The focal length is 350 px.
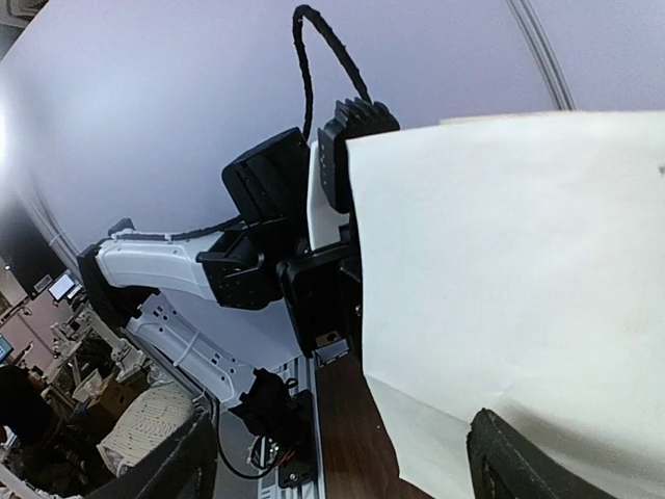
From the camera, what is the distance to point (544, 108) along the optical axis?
59.0cm

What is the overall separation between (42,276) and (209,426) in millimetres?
845

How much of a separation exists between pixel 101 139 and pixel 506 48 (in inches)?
30.22

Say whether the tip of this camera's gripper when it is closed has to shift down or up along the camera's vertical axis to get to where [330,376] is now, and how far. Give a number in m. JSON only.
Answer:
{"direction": "down", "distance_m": 0.189}

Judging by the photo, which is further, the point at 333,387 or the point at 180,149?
the point at 333,387

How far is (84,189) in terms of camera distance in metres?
0.546

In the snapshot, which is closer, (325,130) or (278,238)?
(325,130)

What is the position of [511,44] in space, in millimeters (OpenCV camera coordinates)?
(332, -386, 538)

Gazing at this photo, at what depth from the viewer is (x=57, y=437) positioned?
173.4 cm

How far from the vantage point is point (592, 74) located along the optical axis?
460mm

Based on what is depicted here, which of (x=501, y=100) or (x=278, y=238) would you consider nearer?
(x=278, y=238)

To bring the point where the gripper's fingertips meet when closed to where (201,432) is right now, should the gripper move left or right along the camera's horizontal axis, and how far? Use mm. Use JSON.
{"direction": "left", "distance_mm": 39}

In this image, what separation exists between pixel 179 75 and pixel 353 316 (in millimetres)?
526

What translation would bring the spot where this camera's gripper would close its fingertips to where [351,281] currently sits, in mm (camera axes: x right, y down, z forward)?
(6, -38, 83)

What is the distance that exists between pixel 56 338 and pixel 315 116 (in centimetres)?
376.7

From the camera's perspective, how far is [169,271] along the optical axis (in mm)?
331

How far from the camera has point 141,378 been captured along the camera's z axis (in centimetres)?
116.7

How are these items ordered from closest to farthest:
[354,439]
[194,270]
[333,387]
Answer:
[194,270]
[354,439]
[333,387]

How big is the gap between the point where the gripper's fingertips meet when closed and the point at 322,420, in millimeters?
517

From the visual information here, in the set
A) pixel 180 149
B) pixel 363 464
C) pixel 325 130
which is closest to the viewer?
pixel 325 130

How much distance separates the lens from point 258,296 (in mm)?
295

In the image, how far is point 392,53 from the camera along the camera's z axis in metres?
0.530

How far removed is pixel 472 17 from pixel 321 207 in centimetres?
56.8

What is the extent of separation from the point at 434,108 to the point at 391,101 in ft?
0.263

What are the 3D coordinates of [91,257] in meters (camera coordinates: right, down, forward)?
(-0.295, 0.012, 0.353)

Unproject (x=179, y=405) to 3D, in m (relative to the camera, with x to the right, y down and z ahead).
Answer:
(-0.370, 0.371, 0.711)

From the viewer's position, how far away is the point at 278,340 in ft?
2.376
